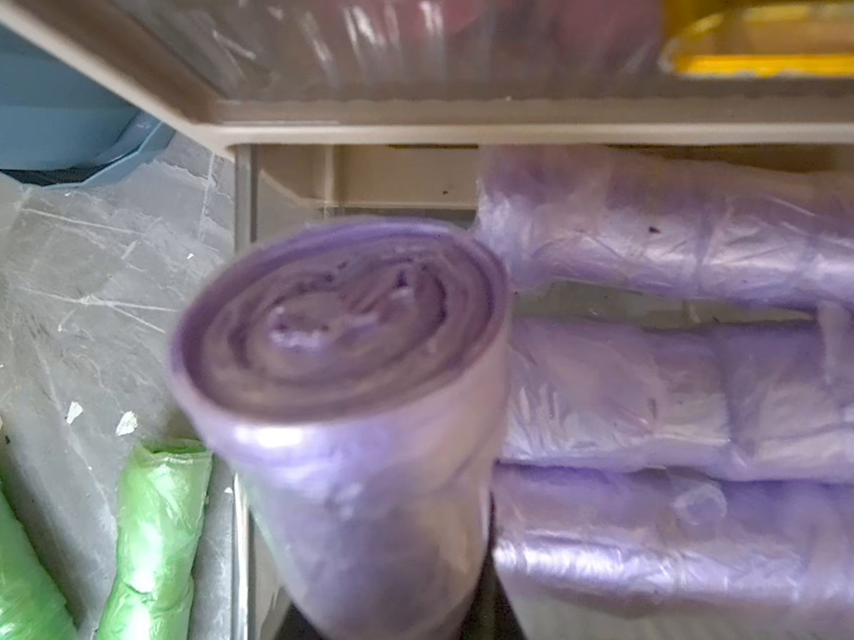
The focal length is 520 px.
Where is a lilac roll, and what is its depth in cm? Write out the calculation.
Pixel: (679, 229)
Edge pixels: (706, 298), (715, 162)
Size in the image = √((715 − 706)² + (298 − 162)²) = 136 px
True size ≈ 3.3 cm
Depth = focal length × true size ÷ size in the image = 520 × 3.3 ÷ 136 = 12.6 cm
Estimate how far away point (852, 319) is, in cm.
12.9
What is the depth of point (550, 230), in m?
0.131
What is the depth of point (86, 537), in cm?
26.9
